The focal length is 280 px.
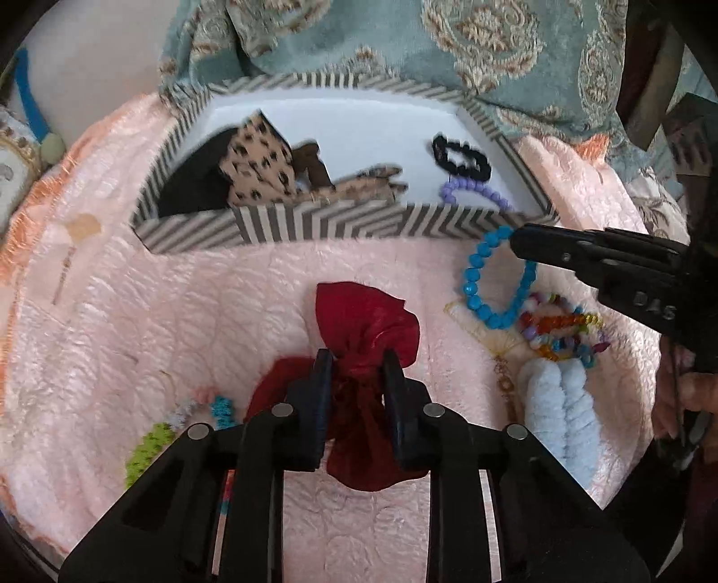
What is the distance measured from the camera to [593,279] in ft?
0.318

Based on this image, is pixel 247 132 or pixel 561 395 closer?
pixel 561 395

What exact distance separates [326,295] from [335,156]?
0.479 ft

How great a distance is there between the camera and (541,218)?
178mm

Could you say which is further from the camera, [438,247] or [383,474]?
[438,247]

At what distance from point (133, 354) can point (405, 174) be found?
0.802 ft

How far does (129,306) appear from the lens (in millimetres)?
132

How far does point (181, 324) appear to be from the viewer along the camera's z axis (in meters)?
0.137

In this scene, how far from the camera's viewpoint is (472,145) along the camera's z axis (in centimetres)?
26.8

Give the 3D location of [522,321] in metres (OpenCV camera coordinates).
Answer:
(0.111, 0.018, 0.160)

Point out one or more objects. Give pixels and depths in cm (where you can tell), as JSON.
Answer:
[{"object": "pale blue scrunchie", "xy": [561, 426], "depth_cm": 9.7}, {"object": "gold chain", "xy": [501, 363]}, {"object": "red satin bow", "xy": [368, 323], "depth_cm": 12.8}]

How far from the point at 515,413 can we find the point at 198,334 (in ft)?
0.626

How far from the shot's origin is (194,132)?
0.695 feet

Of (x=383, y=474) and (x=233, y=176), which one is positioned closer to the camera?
(x=383, y=474)

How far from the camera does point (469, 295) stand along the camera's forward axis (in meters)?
0.166

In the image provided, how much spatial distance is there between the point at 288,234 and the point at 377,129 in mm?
168

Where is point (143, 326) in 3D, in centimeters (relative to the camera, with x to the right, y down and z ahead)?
(-13.0, 2.0, 13.2)

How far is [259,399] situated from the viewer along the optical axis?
0.116 m
